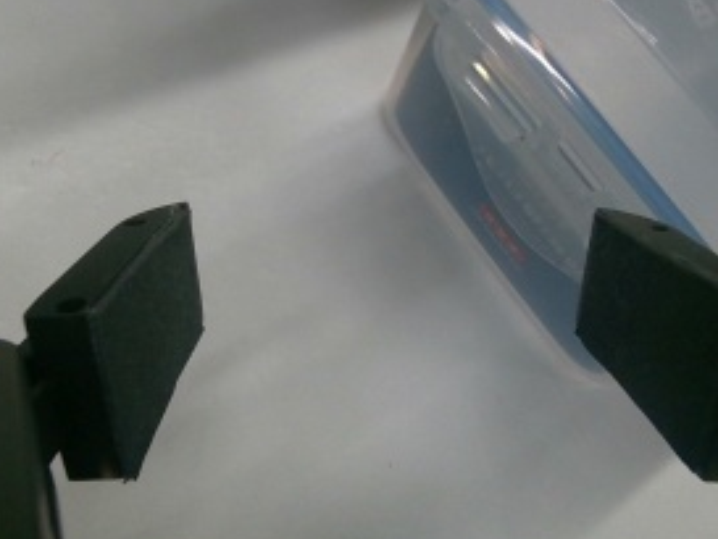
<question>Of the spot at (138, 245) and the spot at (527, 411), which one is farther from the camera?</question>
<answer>the spot at (527, 411)</answer>
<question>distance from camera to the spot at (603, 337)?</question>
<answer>10.0cm</answer>
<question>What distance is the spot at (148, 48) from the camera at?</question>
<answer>16.7cm</answer>
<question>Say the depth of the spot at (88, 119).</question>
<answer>15.7cm</answer>
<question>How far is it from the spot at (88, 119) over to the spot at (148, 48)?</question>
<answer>2.9cm</answer>
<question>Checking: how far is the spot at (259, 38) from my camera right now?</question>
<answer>17.7cm</answer>
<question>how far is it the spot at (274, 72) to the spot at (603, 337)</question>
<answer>12.5cm</answer>
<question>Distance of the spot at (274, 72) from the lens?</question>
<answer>17.5cm</answer>
